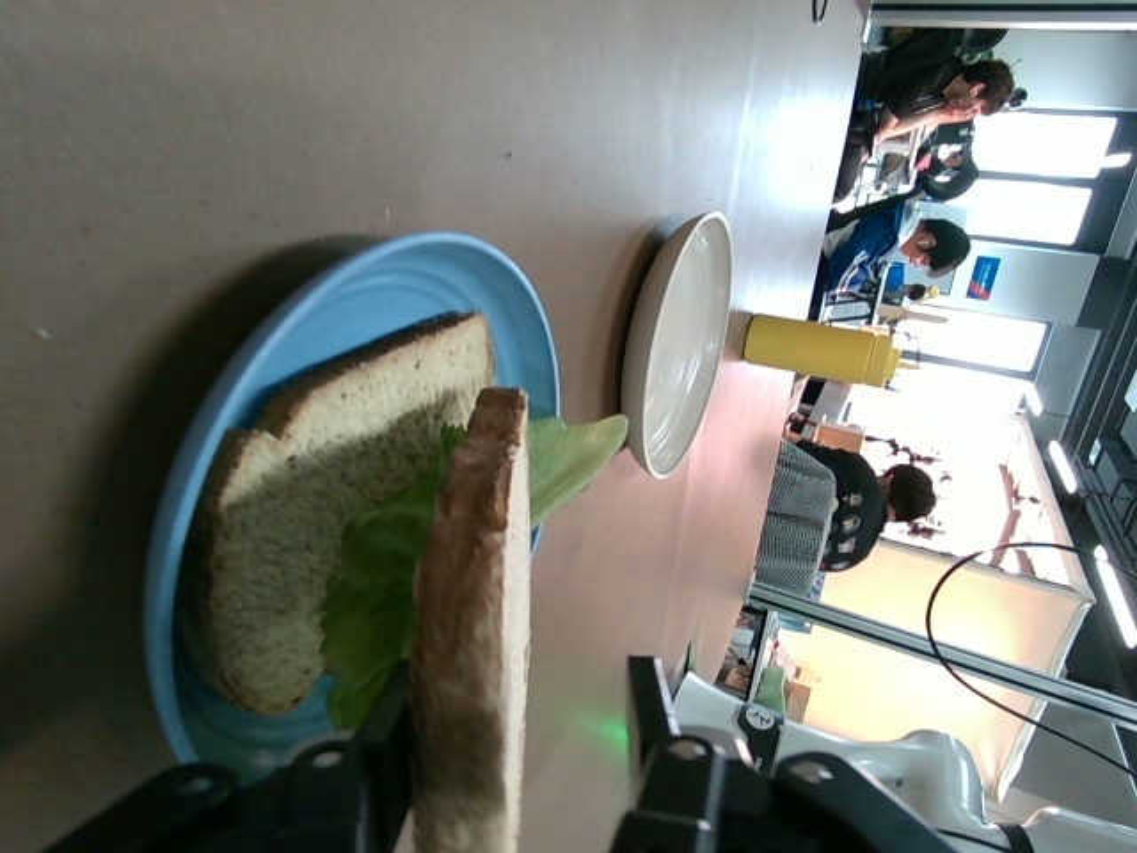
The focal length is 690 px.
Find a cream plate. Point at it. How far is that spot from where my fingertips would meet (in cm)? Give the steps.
Where the fingertips would meet: pixel (530, 694), depth ≈ 16.4 cm
Cream plate: pixel (681, 315), depth ≈ 54.5 cm
Forward = object depth − fingertip depth = 54.5 − 16.4 = 38.1 cm
Right of the fingertips ≈ 9.5 cm
Down from the fingertips ≈ -15.6 cm
Total distance = √(forward² + right² + down²) = √(38.1² + 9.5² + (-15.6)²) = 42.3 cm
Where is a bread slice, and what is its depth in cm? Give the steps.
Position in the image: (349, 430)
Opposite edges: (204, 674), (405, 329)
Span in pixels = √((405 − 204)² + (674 − 329)²) = 399 px
Actual span ≈ 12.2 cm
Distance from the camera = focal length × actual span ÷ span in pixels = 690 × 12.2 ÷ 399 = 21.1 cm
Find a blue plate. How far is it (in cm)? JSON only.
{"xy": [409, 279], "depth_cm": 23.7}
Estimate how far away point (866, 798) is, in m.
0.100
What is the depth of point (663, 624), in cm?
81.3
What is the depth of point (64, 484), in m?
0.158
